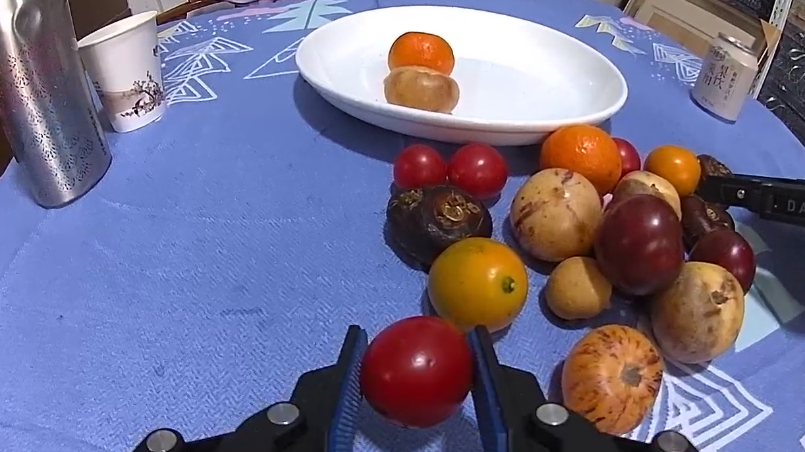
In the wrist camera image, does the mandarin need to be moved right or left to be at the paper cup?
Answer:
left
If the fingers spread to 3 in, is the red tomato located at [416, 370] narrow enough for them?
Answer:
yes
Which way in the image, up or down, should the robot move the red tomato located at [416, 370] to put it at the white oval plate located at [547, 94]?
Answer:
up
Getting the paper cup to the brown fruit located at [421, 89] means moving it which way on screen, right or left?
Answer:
right
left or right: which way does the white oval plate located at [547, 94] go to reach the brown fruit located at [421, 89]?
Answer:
left
